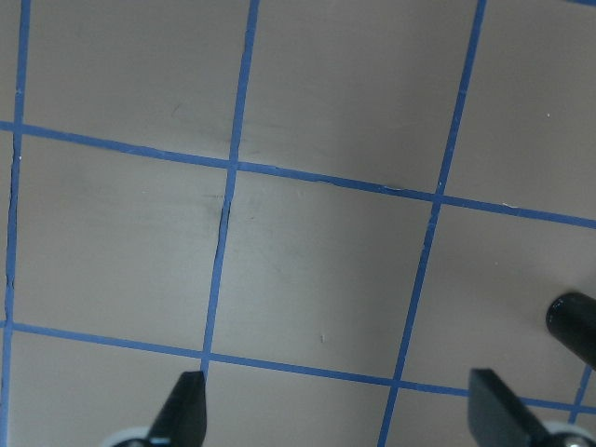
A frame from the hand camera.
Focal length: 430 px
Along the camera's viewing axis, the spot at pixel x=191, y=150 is 48.6 centimeters out.
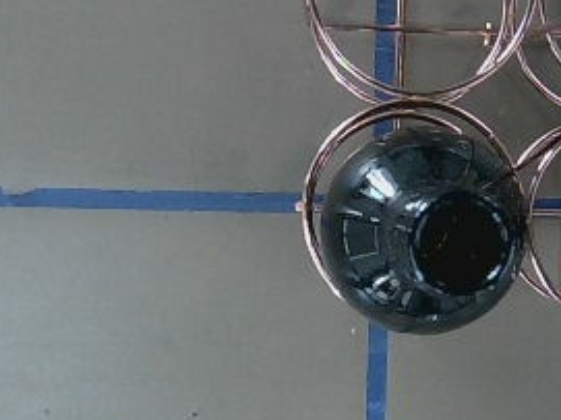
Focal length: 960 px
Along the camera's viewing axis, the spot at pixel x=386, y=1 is 47.6 centimeters out.
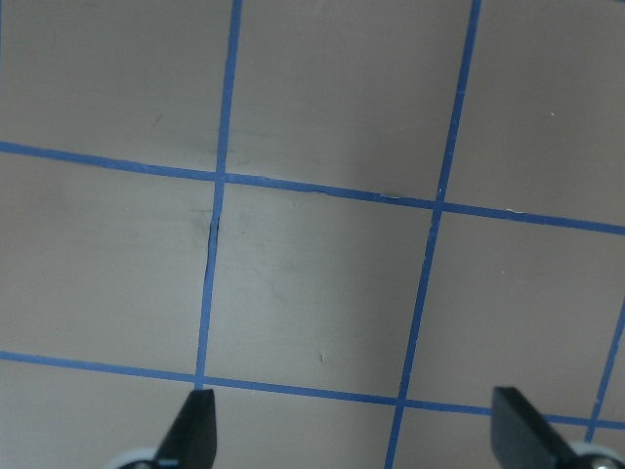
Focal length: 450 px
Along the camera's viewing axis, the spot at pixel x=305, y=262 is 50.6 centimeters out.
